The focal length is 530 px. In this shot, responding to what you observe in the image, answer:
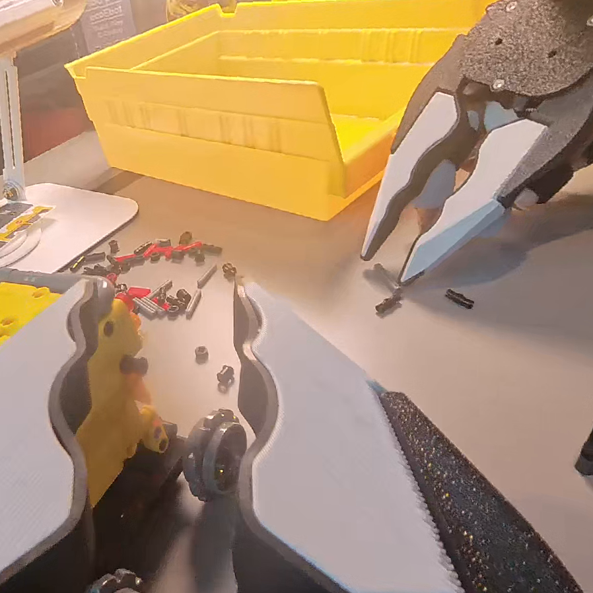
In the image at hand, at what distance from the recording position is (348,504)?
76 mm

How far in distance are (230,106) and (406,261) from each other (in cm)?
17.0

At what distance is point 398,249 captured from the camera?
38.0 centimetres

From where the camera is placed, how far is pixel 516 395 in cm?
27.5

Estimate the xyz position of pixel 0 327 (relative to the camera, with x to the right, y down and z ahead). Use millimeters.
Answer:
(-98, 10, 160)

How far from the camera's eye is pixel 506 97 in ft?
1.087

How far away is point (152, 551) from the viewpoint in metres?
0.207

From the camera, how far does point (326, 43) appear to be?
0.556 meters

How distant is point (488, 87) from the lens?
329mm

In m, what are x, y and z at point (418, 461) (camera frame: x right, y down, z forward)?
(0.018, 0.026, 0.086)

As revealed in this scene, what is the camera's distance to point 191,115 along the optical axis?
425mm

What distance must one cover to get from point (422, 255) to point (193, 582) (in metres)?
0.219

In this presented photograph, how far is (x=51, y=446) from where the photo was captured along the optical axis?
0.075m

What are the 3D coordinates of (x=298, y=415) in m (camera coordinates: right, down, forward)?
(0.000, 0.021, 0.092)
